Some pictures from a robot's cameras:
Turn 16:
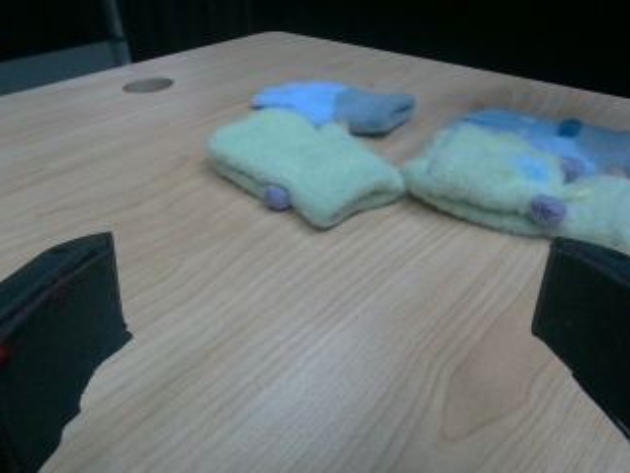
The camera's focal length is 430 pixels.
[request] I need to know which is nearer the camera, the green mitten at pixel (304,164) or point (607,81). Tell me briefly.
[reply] The green mitten at pixel (304,164).
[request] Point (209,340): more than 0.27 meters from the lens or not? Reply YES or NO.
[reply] NO.
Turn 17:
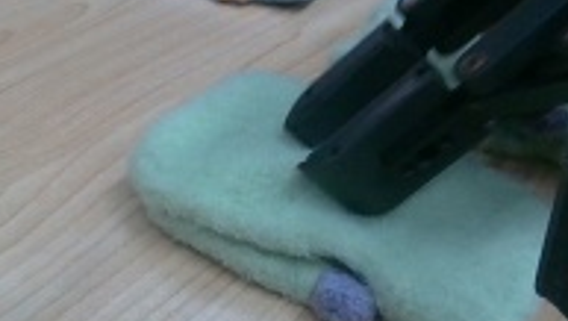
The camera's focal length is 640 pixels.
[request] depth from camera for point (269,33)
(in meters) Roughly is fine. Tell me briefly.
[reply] The camera is 0.29 meters from point (269,33).
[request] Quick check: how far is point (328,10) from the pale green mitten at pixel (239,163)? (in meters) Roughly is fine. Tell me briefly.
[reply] It's about 0.16 meters.
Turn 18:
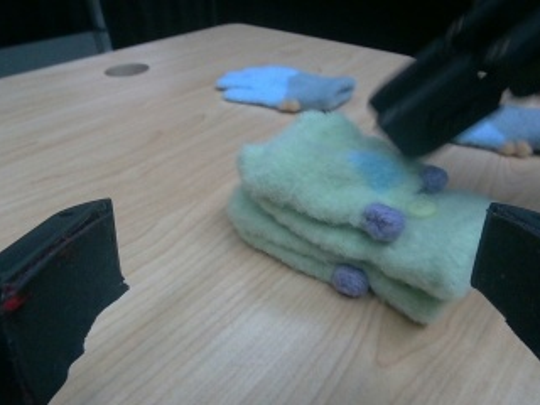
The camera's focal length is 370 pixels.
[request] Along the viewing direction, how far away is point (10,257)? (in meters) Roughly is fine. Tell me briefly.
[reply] Depth: 0.06 meters.
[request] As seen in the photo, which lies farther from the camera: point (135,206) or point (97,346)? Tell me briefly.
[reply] Point (135,206), I'd say.
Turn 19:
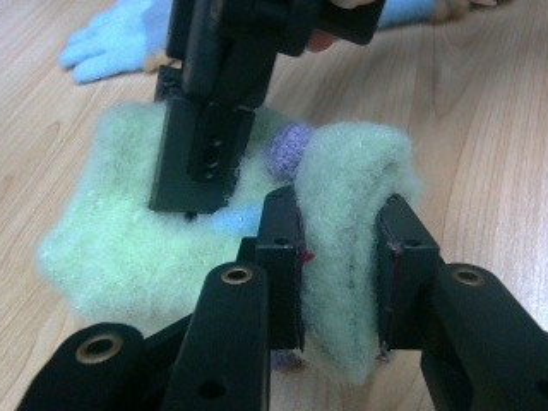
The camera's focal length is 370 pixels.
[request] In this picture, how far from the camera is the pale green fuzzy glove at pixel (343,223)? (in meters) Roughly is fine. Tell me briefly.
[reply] Depth: 0.08 meters.
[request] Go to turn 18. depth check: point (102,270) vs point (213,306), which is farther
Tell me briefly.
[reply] point (213,306)
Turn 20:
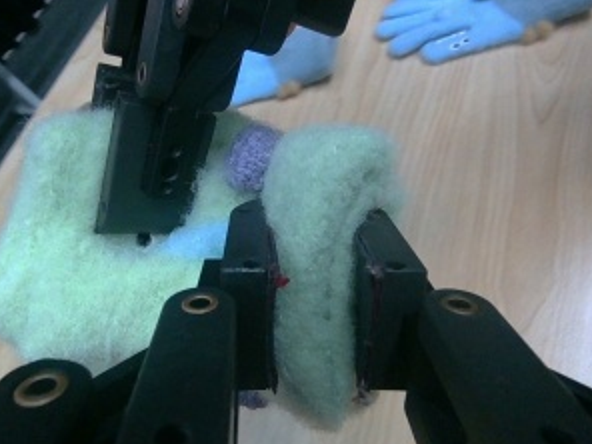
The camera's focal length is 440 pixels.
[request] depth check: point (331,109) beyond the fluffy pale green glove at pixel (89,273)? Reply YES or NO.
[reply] YES.
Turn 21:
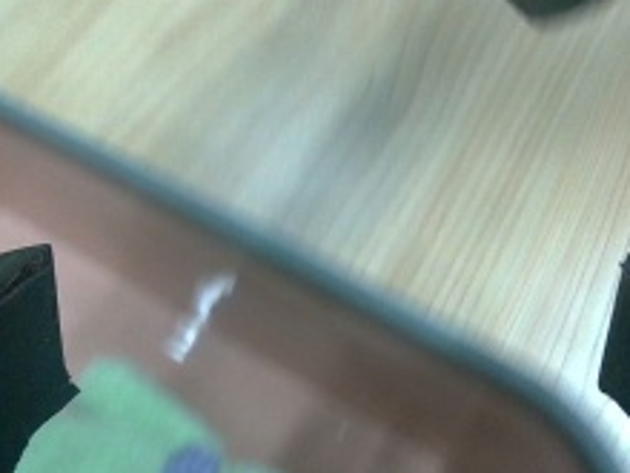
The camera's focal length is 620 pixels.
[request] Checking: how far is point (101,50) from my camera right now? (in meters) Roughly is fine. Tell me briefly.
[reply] Roughly 0.29 meters.
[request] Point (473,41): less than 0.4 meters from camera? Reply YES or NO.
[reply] YES.
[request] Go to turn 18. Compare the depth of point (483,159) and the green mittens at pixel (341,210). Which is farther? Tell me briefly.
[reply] Point (483,159), it's more distant.
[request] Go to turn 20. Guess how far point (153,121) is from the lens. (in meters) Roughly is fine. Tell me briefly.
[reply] 0.09 meters, roughly.
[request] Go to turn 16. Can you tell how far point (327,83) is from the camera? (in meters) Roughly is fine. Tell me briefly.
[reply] Point (327,83) sits about 0.37 meters away.
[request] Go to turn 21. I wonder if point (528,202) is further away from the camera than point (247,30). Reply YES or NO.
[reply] NO.
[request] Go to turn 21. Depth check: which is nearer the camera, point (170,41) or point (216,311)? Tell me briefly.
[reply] Point (216,311) is closest.
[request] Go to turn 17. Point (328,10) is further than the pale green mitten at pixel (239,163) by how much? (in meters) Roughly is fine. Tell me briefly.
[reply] Just about 0.14 meters.
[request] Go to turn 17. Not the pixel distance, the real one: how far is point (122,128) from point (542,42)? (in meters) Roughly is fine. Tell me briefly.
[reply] Estimated: 0.14 meters.
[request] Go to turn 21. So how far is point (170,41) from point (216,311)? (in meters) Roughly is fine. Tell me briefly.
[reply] I get 0.14 meters.
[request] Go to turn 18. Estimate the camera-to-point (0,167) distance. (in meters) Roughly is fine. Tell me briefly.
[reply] 0.25 meters from the camera.
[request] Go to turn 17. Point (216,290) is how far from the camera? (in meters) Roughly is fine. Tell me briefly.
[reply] I'd estimate 0.17 meters.
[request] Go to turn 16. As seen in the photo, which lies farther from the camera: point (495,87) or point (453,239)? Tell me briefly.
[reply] Farther: point (495,87)
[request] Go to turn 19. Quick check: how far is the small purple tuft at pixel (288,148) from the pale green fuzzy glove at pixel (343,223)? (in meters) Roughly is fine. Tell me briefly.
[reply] ~0.03 meters
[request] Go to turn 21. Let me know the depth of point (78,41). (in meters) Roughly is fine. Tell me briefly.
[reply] 0.29 meters, roughly.
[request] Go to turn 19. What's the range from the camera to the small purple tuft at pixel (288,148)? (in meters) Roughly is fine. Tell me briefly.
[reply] Close to 0.10 meters.
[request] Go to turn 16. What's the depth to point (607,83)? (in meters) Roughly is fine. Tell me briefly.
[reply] It's 0.47 meters away.
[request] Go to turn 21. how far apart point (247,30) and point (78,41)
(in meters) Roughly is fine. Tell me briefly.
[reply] It's about 0.08 meters.
